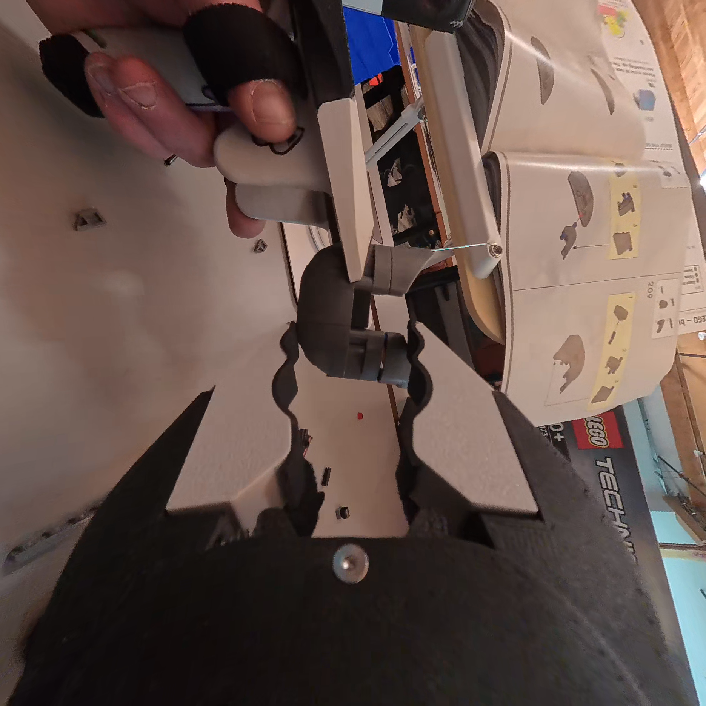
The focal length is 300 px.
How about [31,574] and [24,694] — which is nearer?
[24,694]

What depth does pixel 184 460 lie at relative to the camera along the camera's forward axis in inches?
2.76

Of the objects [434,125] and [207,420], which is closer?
[207,420]

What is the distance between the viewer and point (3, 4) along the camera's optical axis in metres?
0.144

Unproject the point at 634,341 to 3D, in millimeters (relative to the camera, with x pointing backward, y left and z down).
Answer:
(-283, -260, -11)

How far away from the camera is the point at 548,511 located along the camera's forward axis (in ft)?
0.200

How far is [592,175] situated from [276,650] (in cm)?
34.5

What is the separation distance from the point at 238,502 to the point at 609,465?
416 millimetres

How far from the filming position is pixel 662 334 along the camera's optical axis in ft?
0.950

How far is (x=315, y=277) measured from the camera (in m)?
0.134

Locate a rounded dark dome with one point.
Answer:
(324, 324)

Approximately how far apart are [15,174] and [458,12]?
0.230 meters

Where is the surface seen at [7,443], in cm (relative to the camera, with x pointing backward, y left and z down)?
(-11.9, 13.6, 3.5)

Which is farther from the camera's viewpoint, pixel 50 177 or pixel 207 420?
pixel 50 177

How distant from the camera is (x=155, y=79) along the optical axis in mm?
117

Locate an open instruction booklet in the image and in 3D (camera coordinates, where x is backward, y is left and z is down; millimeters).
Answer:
[560,265], at (-251, -170, -72)

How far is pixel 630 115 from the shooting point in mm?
282

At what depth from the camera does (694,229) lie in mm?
334

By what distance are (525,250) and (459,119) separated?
4.60 inches
